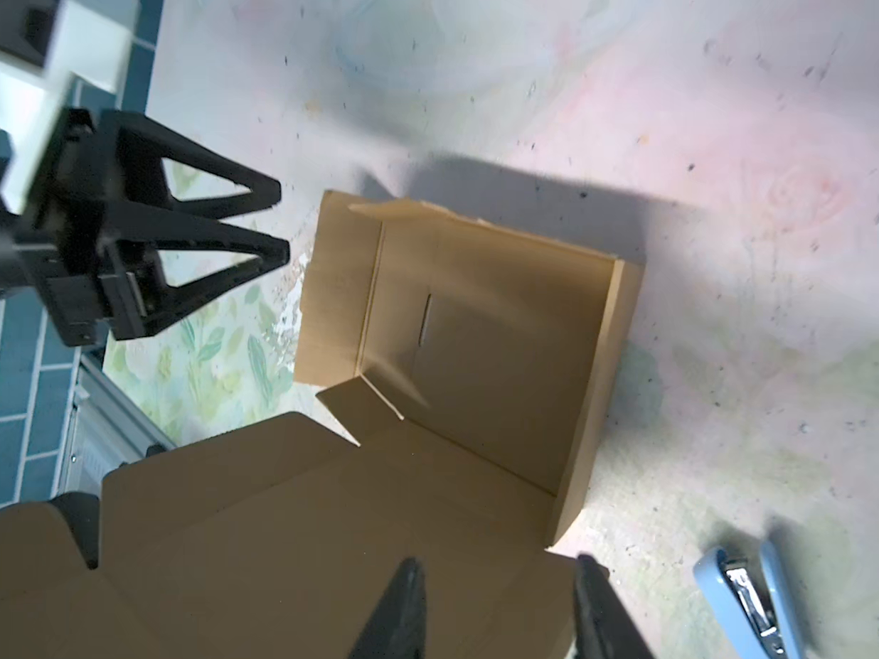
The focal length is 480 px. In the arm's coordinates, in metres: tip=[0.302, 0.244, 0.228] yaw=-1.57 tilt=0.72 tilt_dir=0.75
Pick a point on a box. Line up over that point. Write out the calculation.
Box: pixel (466, 321)
Where the gripper would land: (673, 411)
Offset right in the image ≈ -0.141 m
Offset up in the image ≈ 0.050 m
Image right, in the arm's axes = (cos(yaw), sin(yaw)) = (cos(-1.57), sin(-1.57)) = (0.001, -1.000)
Image up, in the arm's axes = (-sin(yaw), cos(yaw)) = (1.000, 0.001)
Move = offset right · image right + offset up · image up = -0.141 · (0.001, -1.000) + 0.050 · (1.000, 0.001) = (0.050, 0.141) m
New position = tip + move = (0.302, 0.244) + (0.050, 0.141) = (0.352, 0.385) m
Distance to move = √(0.050² + 0.141²) = 0.150 m
Lined up already (within 0.02 m)? 0.150 ≥ 0.02, so no
